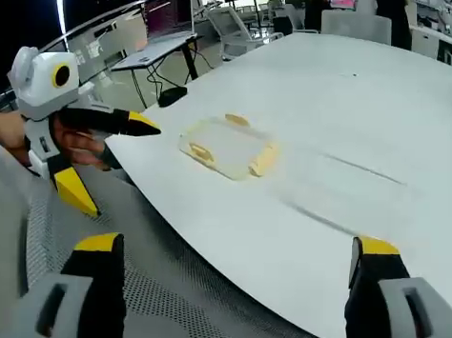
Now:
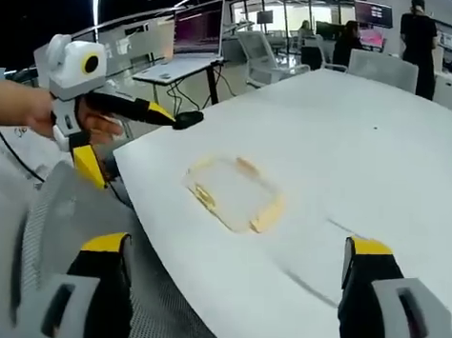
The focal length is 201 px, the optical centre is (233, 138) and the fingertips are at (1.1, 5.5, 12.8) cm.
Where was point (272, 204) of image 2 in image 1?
[267, 149]
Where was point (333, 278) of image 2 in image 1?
[336, 204]
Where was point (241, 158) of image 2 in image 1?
[230, 114]
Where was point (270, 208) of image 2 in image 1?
[266, 154]
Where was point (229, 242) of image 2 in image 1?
[230, 190]
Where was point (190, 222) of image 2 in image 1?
[190, 181]
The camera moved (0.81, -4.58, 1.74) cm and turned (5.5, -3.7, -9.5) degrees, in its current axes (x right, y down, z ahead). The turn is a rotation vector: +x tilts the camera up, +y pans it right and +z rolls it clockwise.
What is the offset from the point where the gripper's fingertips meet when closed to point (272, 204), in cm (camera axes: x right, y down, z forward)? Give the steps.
Match in image 1: (267, 149)
Lens distortion: too large to triangulate
Depth by eye ≈ 31.3 cm
Right of the camera ≈ 6.3 cm
Down from the camera ≈ 10.7 cm
Offset = (right, down, depth) - fingertips = (6.3, 10.7, 31.3) - (1.1, 5.5, 12.8) = (5.2, 5.2, 18.5) cm
Between the fingers? no
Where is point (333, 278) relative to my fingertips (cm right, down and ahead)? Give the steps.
Match in image 1: (336, 204)
Lens distortion: too large to triangulate
Depth by eye ≈ 18.7 cm
Right of the camera ≈ 12.7 cm
Down from the camera ≈ 17.8 cm
Offset = (right, down, depth) - fingertips = (12.7, 17.8, 18.7) - (1.1, 5.5, 12.8) = (11.6, 12.3, 5.9) cm
Between the fingers? no
